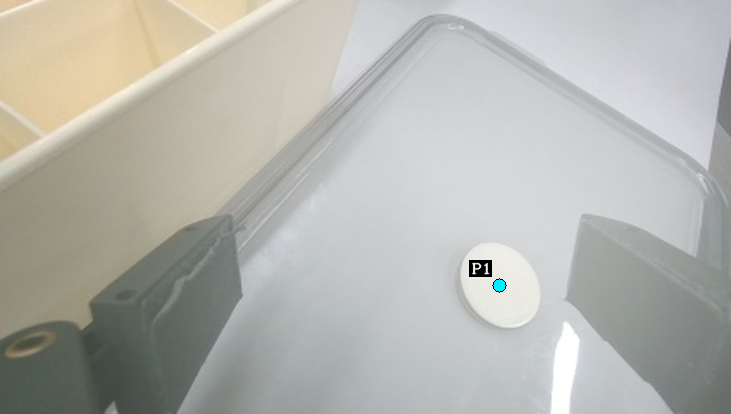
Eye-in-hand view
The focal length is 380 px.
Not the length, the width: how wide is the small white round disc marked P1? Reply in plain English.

A gripper closing on the small white round disc marked P1 needs an opening of about 4 cm.

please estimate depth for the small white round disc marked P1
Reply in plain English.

The small white round disc marked P1 is at a depth of 15 cm.

